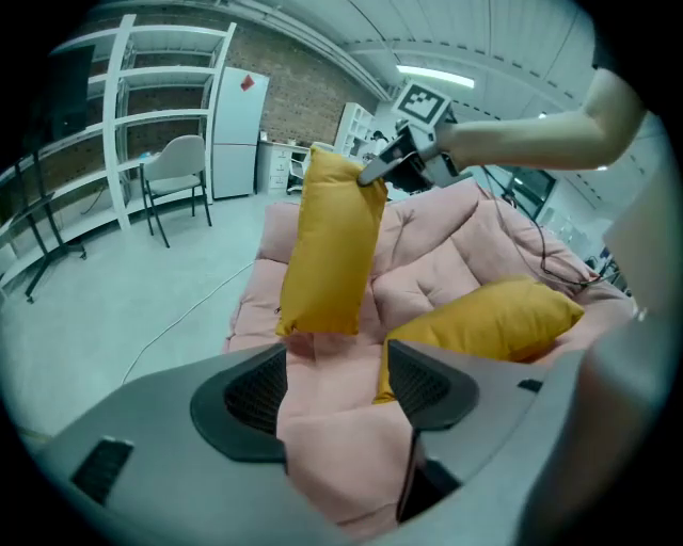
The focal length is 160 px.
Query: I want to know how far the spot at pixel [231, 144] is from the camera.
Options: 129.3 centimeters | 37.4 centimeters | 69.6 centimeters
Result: 129.3 centimeters
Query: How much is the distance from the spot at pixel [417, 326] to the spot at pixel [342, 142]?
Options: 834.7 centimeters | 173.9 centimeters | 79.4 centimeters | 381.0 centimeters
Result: 381.0 centimeters
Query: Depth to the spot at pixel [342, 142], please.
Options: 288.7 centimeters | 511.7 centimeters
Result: 288.7 centimeters
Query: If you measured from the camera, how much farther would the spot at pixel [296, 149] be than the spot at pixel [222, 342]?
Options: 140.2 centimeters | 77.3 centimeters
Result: 140.2 centimeters
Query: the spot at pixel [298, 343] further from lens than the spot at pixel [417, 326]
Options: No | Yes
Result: Yes
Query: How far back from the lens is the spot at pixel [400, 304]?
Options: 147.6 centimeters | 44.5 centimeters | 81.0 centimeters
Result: 44.5 centimeters
